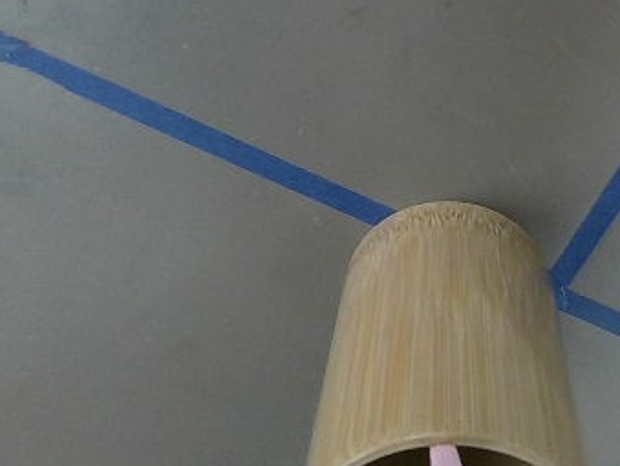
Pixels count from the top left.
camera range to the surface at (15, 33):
30.7 cm
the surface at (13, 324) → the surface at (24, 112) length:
9.6 cm
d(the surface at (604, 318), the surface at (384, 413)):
14.6 cm
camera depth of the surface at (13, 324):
36.8 cm
